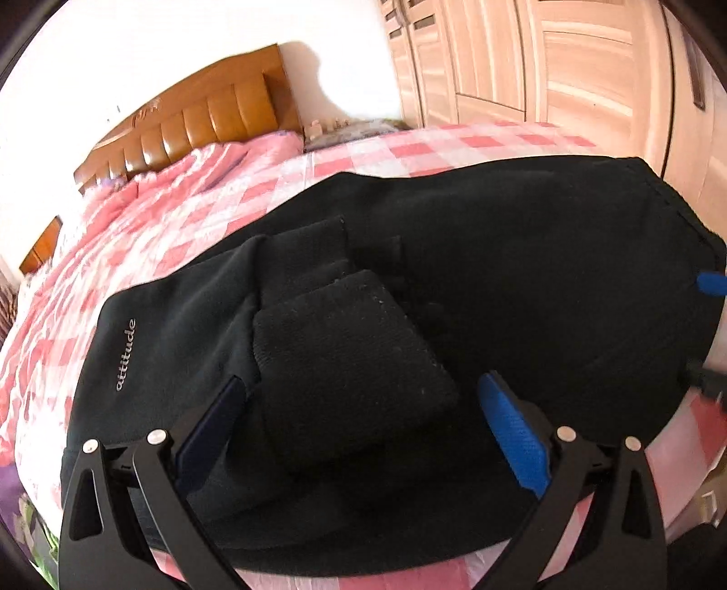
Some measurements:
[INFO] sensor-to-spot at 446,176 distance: 22.1cm
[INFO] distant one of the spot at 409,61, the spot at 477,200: The spot at 409,61
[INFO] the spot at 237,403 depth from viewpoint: 9.6cm
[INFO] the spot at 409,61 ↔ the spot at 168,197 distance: 124.7cm
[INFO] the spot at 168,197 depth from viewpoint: 73.9cm
